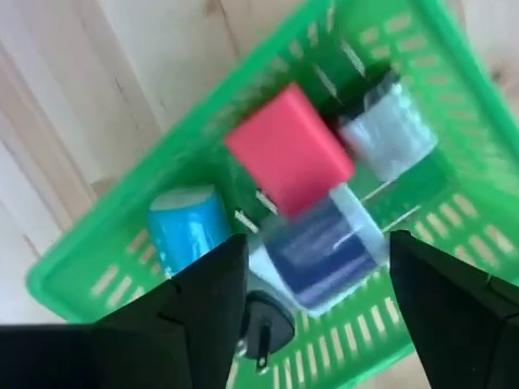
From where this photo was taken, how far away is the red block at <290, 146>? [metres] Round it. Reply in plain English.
From the viewpoint of this photo, the red block at <290, 146> is 0.12 metres away.
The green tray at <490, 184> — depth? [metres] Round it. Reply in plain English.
Along the camera's viewing axis, the green tray at <490, 184> is 0.13 metres out.
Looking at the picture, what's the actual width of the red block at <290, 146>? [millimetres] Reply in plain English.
The red block at <290, 146> is approximately 30 millimetres in width.
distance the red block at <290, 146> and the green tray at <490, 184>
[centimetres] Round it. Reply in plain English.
Measured in 3D, the distance from the red block at <290, 146> to the green tray at <490, 184> is 8 centimetres.
